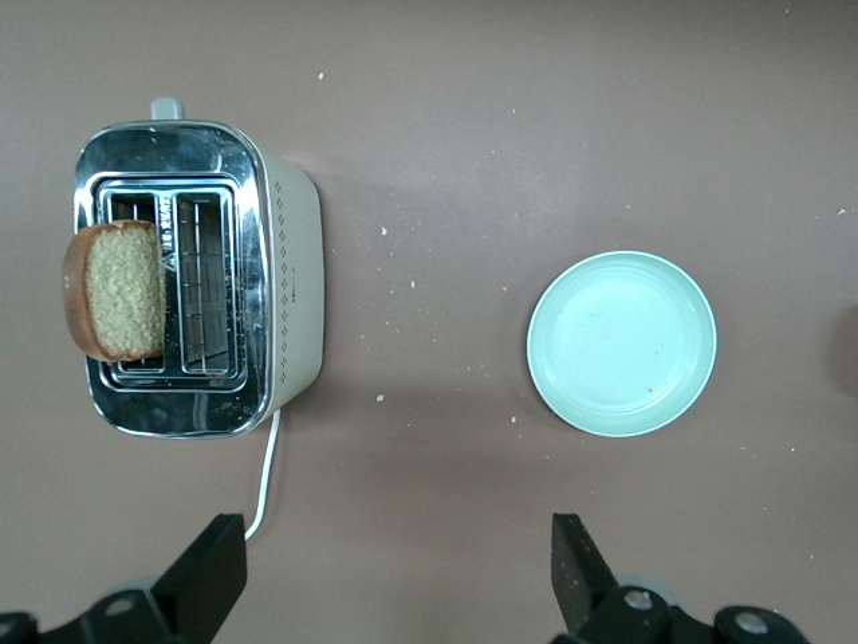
closest to cam between the toaster and the blue plate? Answer: The toaster.
I'm wondering whether the bread slice is less wide than 50 mm. Answer: No.
Any idea how wide the blue plate is? Answer: ~199 mm.
Can you measure the blue plate at 621,334 to the bread slice at 111,267? Answer: ~477 mm.
